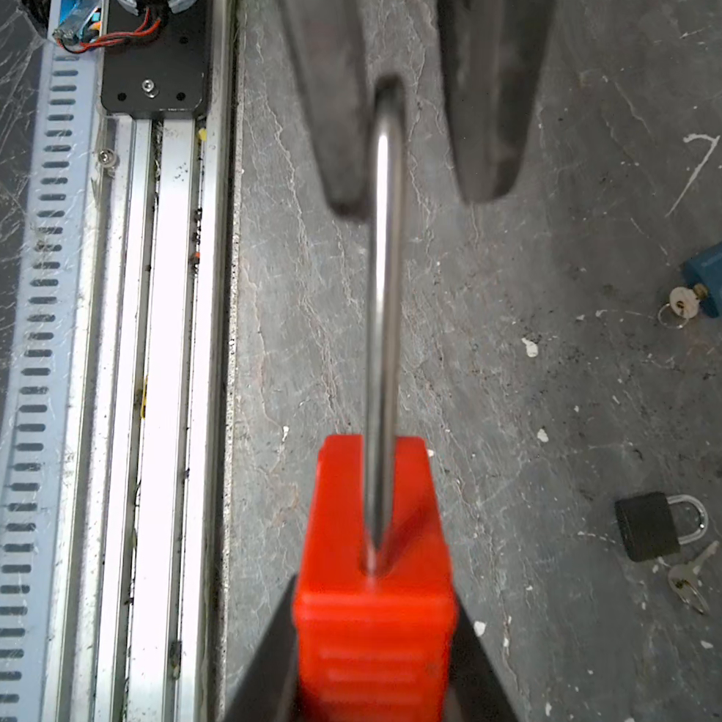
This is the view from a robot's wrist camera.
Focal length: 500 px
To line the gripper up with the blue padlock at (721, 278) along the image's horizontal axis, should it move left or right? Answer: right
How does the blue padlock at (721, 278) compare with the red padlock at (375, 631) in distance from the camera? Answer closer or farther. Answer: farther
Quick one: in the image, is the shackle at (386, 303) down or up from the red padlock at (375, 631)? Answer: up
